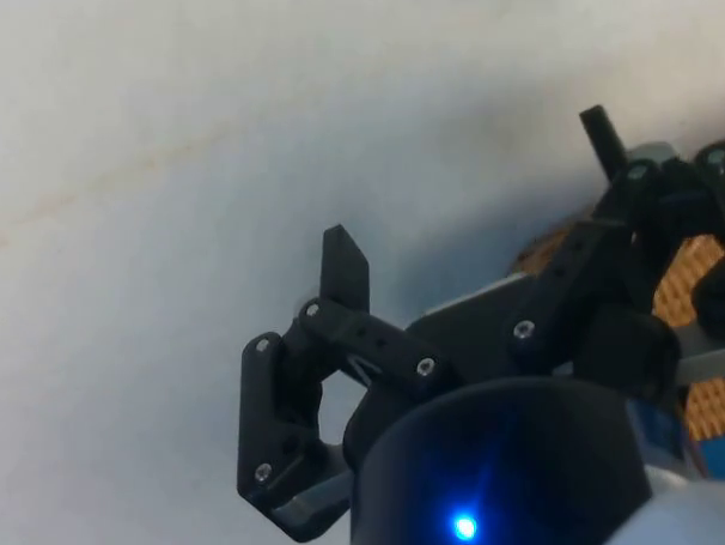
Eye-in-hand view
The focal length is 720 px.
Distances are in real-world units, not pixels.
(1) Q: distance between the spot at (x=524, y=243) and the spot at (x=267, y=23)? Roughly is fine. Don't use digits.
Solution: fifteen centimetres
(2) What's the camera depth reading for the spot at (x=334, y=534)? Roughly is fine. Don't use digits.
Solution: forty-seven centimetres
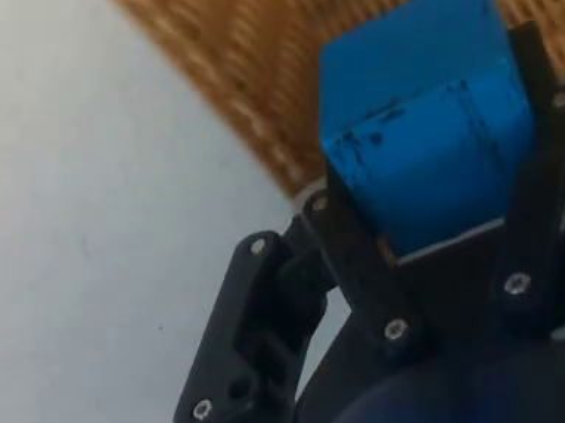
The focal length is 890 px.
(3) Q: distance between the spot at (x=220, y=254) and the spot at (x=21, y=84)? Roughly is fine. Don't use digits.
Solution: twelve centimetres
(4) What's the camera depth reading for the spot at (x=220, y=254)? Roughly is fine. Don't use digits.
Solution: forty-three centimetres
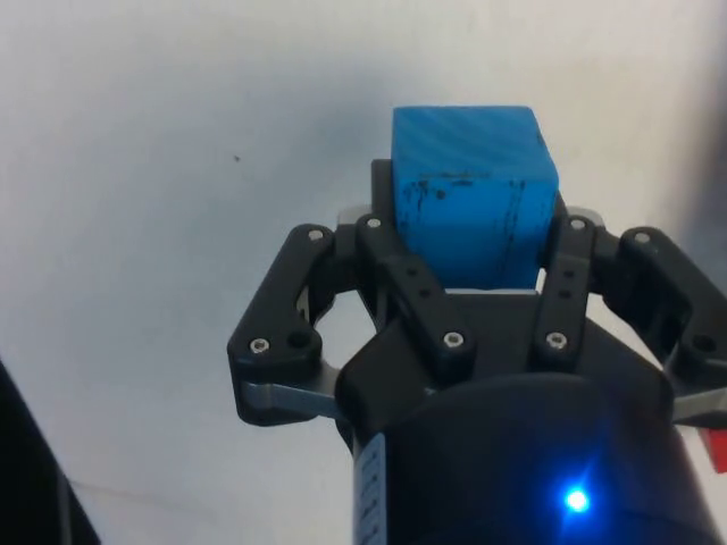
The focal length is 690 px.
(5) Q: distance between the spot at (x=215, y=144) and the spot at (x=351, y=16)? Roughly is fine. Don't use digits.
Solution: ten centimetres
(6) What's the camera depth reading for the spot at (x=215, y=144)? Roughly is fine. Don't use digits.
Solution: thirty-five centimetres
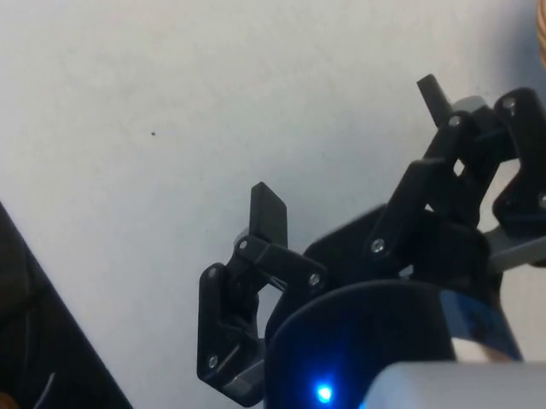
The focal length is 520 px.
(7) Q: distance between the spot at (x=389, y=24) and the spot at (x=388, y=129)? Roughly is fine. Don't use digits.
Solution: seven centimetres
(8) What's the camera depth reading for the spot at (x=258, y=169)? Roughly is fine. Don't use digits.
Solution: thirty-nine centimetres
